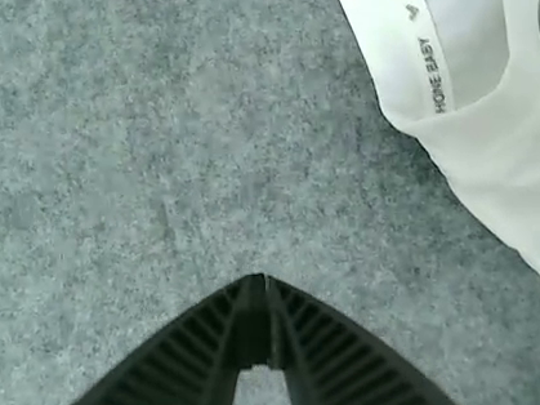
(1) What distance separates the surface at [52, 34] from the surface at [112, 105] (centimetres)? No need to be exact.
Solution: 4 cm.
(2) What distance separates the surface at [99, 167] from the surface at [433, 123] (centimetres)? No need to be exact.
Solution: 13 cm.
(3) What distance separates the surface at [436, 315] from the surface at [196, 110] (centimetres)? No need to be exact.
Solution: 12 cm.
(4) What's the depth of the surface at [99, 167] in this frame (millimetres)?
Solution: 239 mm.
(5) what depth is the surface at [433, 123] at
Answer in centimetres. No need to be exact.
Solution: 20 cm.
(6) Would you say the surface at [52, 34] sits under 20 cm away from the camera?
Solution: No.
